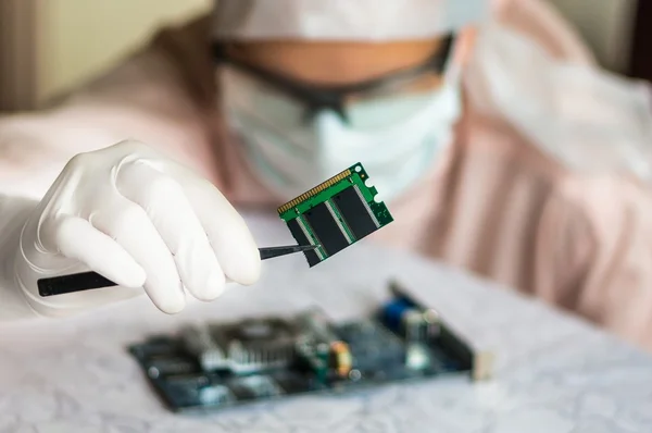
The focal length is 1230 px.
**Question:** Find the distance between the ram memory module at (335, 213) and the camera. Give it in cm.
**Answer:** 55.6 centimeters.

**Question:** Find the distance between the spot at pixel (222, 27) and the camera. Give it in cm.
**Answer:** 88.3 centimeters.

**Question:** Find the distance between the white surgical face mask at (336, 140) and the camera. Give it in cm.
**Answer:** 85.1 centimeters.

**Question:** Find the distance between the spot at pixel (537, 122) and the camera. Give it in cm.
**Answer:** 95.1 centimeters.

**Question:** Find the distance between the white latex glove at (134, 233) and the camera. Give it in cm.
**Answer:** 52.9 centimeters.

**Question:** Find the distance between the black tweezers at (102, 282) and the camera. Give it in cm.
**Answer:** 53.1 centimeters.

